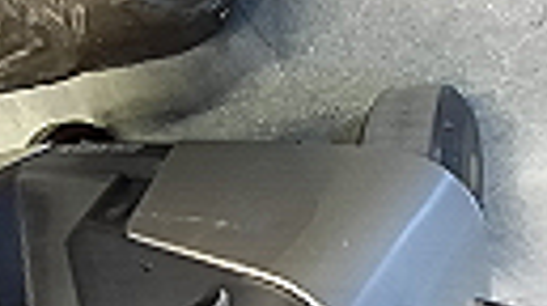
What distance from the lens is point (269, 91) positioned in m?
0.461

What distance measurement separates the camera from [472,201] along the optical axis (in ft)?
0.691

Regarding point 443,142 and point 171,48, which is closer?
point 443,142

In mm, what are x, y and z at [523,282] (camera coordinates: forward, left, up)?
(372, -249, -129)

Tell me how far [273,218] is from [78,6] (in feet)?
0.775

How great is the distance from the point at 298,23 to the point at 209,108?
18.6cm

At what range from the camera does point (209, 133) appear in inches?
21.62

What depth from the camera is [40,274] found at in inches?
16.13

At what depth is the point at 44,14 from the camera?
1.000 feet

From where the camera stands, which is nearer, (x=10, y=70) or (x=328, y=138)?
(x=10, y=70)

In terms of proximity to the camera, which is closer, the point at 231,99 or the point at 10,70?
the point at 10,70

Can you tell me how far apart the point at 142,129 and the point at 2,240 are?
0.875 ft

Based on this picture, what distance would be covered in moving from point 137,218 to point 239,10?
29.3 cm

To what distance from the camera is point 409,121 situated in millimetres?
266

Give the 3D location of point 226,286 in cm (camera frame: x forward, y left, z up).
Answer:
(17.7, 2.1, -6.0)

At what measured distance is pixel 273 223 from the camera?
0.637ft

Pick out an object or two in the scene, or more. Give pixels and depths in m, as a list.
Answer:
- trash bag (99, 6): 0.304 m

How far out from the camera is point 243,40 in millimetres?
453
